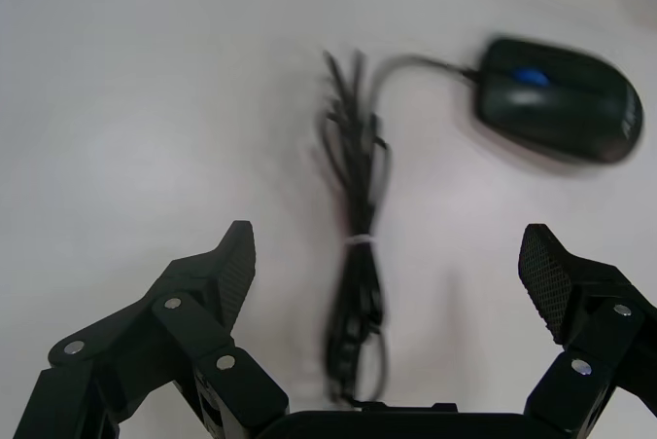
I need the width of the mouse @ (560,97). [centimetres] 6.2
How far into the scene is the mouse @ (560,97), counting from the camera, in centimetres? 23.8
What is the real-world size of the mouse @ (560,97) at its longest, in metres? 0.108
